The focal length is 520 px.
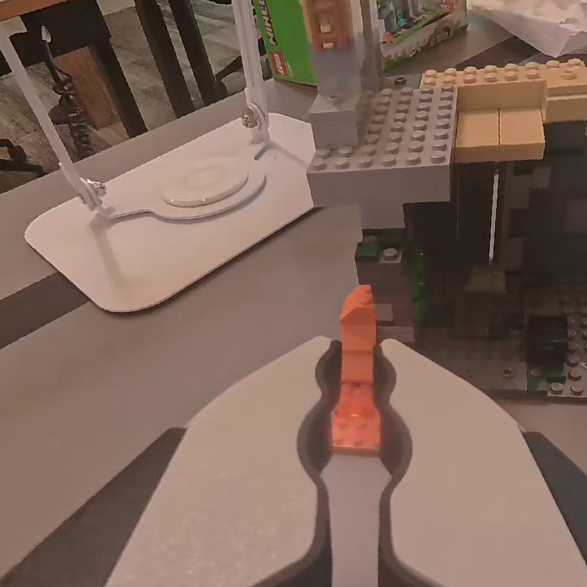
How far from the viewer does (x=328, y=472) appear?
200mm

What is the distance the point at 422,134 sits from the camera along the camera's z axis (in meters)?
0.188

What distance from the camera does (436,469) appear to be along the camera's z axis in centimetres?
8.0

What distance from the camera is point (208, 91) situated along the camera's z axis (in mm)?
1646

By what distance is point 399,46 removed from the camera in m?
0.524

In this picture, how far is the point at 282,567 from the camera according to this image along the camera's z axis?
6.4 centimetres
